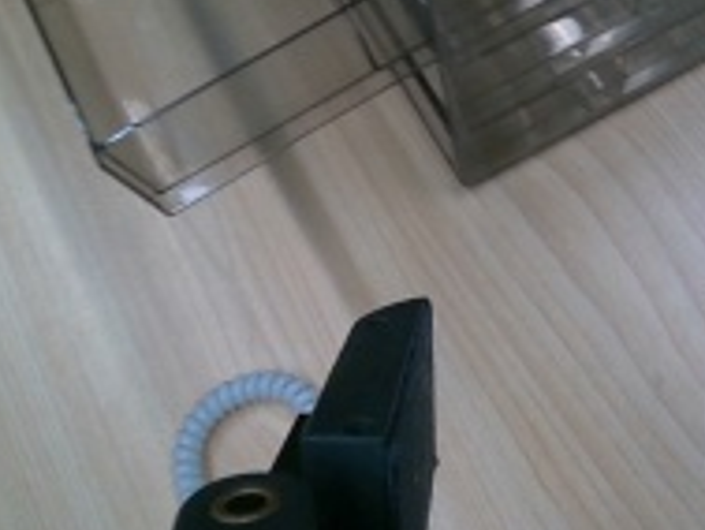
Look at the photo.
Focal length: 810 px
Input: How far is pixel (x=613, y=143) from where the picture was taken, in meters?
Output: Somewhere near 0.268 meters.
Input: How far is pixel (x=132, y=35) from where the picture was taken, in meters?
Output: Somewhere near 0.324 meters.
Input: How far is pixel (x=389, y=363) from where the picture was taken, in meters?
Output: Somewhere near 0.086 meters.
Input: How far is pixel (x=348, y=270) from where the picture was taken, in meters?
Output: Somewhere near 0.274 meters.
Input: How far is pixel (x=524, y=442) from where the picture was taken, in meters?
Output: Somewhere near 0.242 meters.
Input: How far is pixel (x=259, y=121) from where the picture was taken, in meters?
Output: Somewhere near 0.206 meters.
